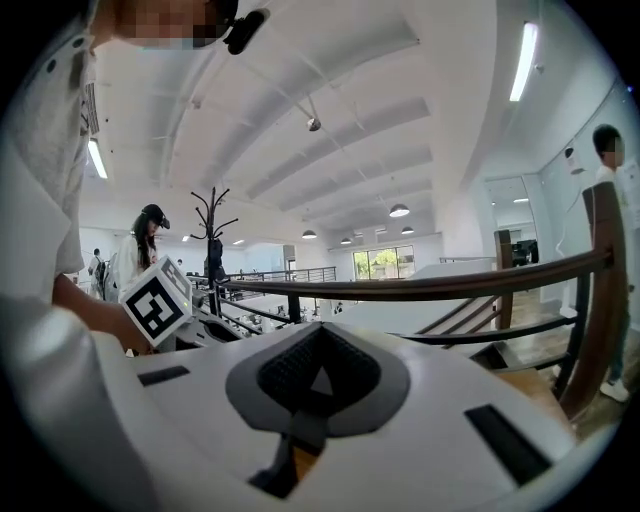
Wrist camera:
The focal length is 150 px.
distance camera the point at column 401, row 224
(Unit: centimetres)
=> 591.0 centimetres
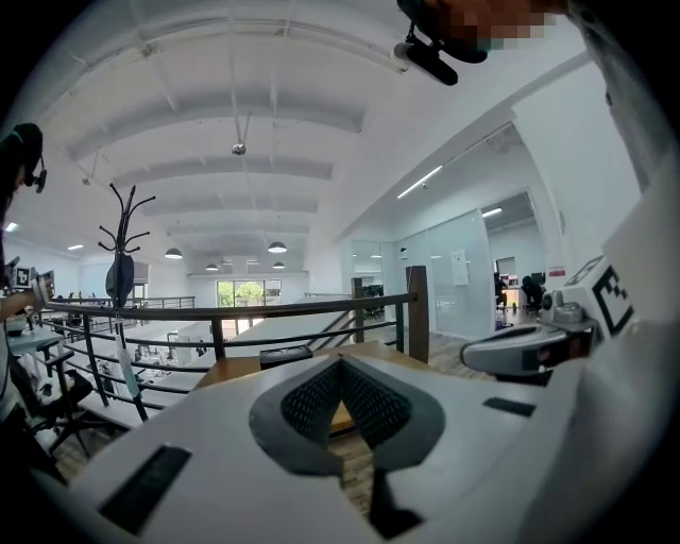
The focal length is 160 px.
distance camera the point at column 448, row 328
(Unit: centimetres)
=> 294.2 centimetres
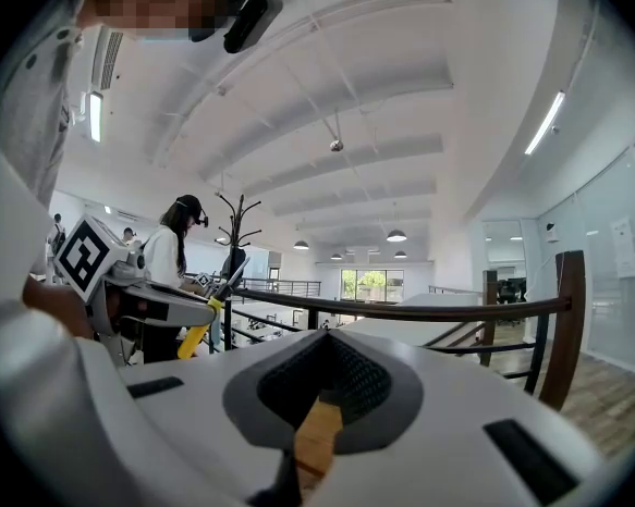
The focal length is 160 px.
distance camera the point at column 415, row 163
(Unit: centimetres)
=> 316.9 centimetres
